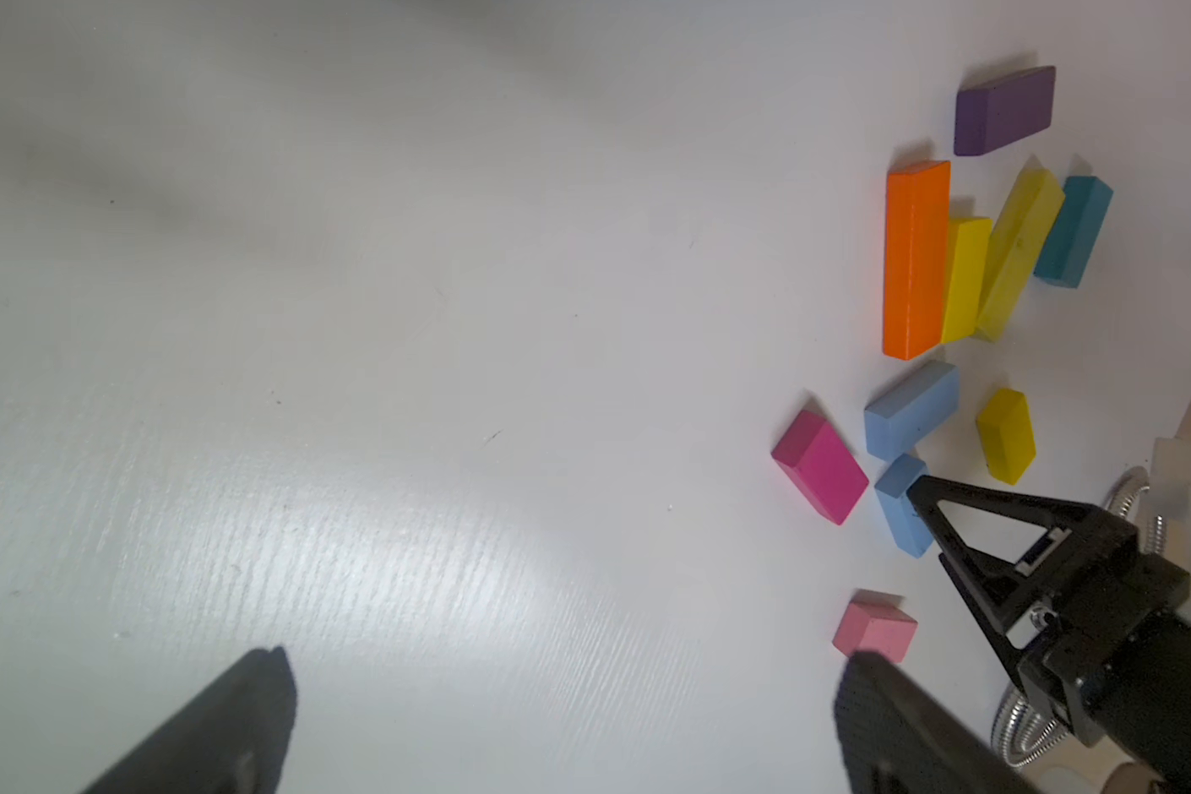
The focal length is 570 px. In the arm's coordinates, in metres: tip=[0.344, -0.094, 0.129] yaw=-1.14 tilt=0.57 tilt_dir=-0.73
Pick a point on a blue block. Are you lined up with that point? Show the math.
Blue block: at (1060, 268)
Spot straight below the gripper: (395, 443)
Error right in the image ≈ 0.400 m
Error up in the image ≈ 0.036 m
Image right, in the arm's axes = (cos(yaw), sin(yaw)) = (cos(-1.14), sin(-1.14)) = (0.418, -0.909)
Image up, in the arm's axes = (-sin(yaw), cos(yaw)) = (0.909, 0.418)
Move = error right * image right + error up * image up = 0.400 * (0.418, -0.909) + 0.036 * (0.909, 0.418) = (0.200, -0.349) m
New position = tip + move = (0.344, -0.094) + (0.200, -0.349) = (0.544, -0.443) m
Distance to move = sqrt(0.200^2 + (-0.349)^2) = 0.402 m
Lined up (within 0.02 m)? 0.402 >= 0.02, so no
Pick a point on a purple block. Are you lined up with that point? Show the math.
Purple block: at (1003, 110)
Spot straight below the gripper: (395, 443)
Error right in the image ≈ 0.298 m
Error up in the image ≈ 0.115 m
Image right, in the arm's axes = (cos(yaw), sin(yaw)) = (cos(-1.14), sin(-1.14)) = (0.418, -0.909)
Image up, in the arm's axes = (-sin(yaw), cos(yaw)) = (0.909, 0.418)
Move = error right * image right + error up * image up = 0.298 * (0.418, -0.909) + 0.115 * (0.909, 0.418) = (0.229, -0.223) m
New position = tip + move = (0.344, -0.094) + (0.229, -0.223) = (0.573, -0.317) m
Distance to move = sqrt(0.229^2 + (-0.223)^2) = 0.320 m
Lined up (within 0.02 m)? 0.320 >= 0.02, so no
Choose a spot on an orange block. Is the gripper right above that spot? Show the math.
Orange block: at (919, 187)
Spot straight below the gripper: (395, 443)
Error right in the image ≈ 0.241 m
Error up in the image ≈ 0.080 m
Image right, in the arm's axes = (cos(yaw), sin(yaw)) = (cos(-1.14), sin(-1.14)) = (0.418, -0.909)
Image up, in the arm's axes = (-sin(yaw), cos(yaw)) = (0.909, 0.418)
Move = error right * image right + error up * image up = 0.241 * (0.418, -0.909) + 0.080 * (0.909, 0.418) = (0.173, -0.186) m
New position = tip + move = (0.344, -0.094) + (0.173, -0.186) = (0.517, -0.280) m
Distance to move = sqrt(0.173^2 + (-0.186)^2) = 0.254 m
Lined up (within 0.02 m)? 0.254 >= 0.02, so no
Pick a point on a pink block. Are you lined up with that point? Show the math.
Pink block: at (813, 454)
Spot straight below the gripper: (395, 443)
Error right in the image ≈ 0.194 m
Error up in the image ≈ -0.038 m
Image right, in the arm's axes = (cos(yaw), sin(yaw)) = (cos(-1.14), sin(-1.14)) = (0.418, -0.909)
Image up, in the arm's axes = (-sin(yaw), cos(yaw)) = (0.909, 0.418)
Move = error right * image right + error up * image up = 0.194 * (0.418, -0.909) + (-0.038) * (0.909, 0.418) = (0.047, -0.192) m
New position = tip + move = (0.344, -0.094) + (0.047, -0.192) = (0.391, -0.286) m
Distance to move = sqrt(0.047^2 + (-0.192)^2) = 0.198 m
Lined up (within 0.02 m)? 0.198 >= 0.02, so no
